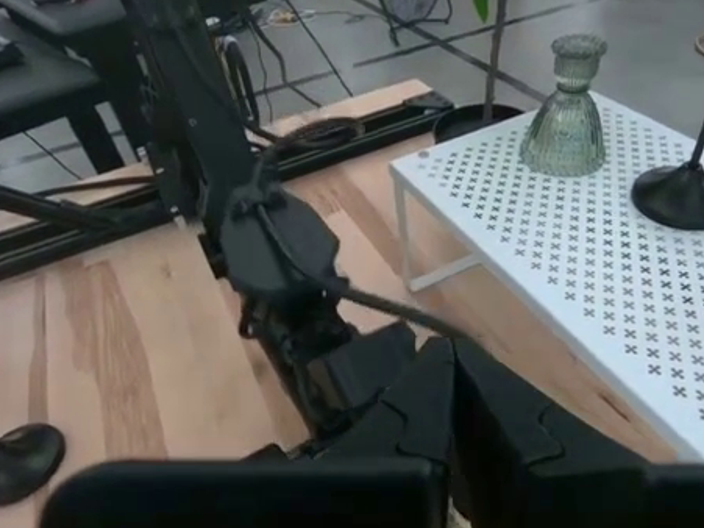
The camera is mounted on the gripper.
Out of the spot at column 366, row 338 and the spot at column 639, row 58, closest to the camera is the spot at column 366, row 338.
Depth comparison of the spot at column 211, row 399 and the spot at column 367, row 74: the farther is the spot at column 367, row 74.
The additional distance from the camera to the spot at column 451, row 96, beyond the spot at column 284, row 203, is 2.52 m.
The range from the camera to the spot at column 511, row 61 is 3.02 m.
